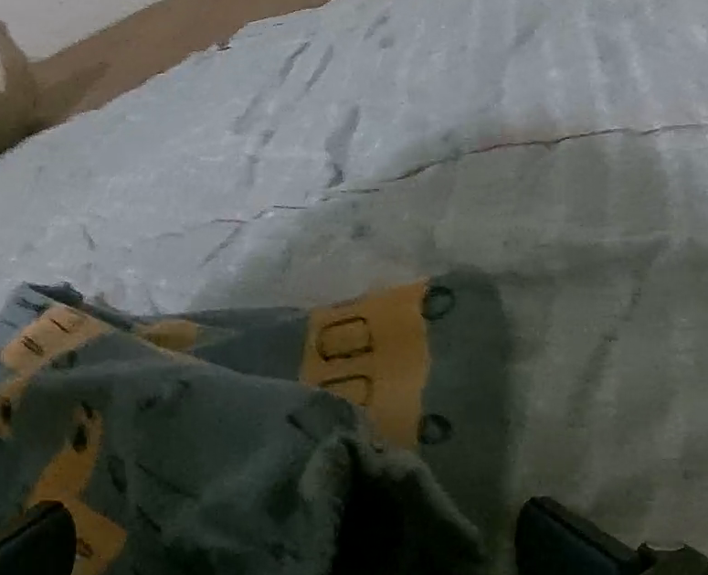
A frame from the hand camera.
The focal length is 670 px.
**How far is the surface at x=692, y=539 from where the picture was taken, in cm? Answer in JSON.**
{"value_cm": 11.7}

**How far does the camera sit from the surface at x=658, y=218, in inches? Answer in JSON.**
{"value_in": 7.6}

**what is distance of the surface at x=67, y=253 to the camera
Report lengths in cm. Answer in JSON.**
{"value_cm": 39.2}

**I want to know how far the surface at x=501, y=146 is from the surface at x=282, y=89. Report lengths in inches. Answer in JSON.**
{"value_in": 7.8}

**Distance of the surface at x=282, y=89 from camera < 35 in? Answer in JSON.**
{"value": true}

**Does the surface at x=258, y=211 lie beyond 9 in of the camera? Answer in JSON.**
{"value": true}

